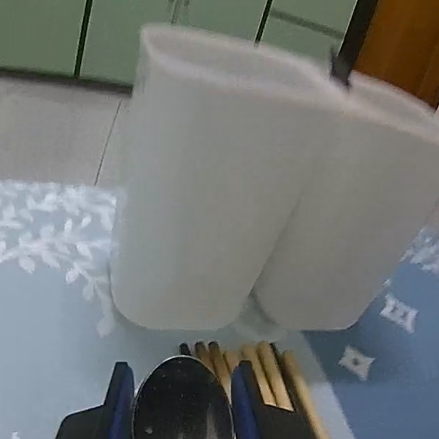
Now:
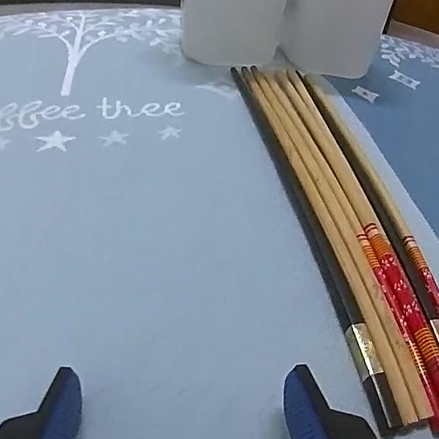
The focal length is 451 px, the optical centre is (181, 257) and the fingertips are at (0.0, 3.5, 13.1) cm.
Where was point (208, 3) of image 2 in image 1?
[160, 244]
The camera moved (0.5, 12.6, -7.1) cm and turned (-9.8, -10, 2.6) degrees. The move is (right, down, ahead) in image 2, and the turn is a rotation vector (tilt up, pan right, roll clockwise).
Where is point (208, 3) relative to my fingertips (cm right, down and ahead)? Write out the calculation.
Match in image 1: (160, 244)
Lens distortion: too large to triangulate
Depth ≈ 25.0 cm
Right of the camera ≈ 1.7 cm
Down from the camera ≈ -15.9 cm
From the fingertips = (right, down, depth) - fingertips = (1.7, -15.9, 25.0) - (0.0, 3.5, 13.1) = (1.7, -19.4, 11.9) cm
Between the fingers? no
